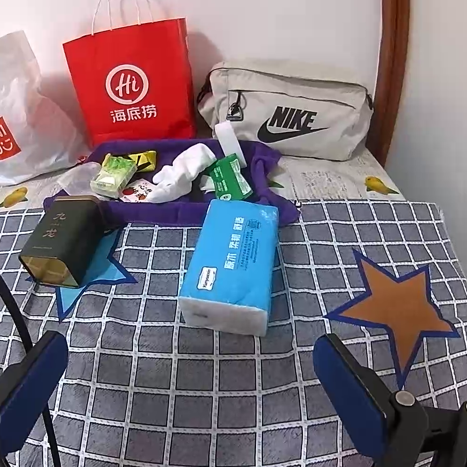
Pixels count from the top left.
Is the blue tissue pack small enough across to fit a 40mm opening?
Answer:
No
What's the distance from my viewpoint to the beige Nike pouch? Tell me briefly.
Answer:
Looks like 480mm.
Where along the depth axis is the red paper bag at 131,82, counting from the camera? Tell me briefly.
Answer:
Roughly 481mm from the viewpoint.
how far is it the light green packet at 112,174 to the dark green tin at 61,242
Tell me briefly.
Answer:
About 173mm, straight-line.
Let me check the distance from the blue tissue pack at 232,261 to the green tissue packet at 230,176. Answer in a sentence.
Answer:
It's about 196mm.
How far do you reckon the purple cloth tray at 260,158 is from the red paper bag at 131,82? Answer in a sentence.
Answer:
That's roughly 286mm.
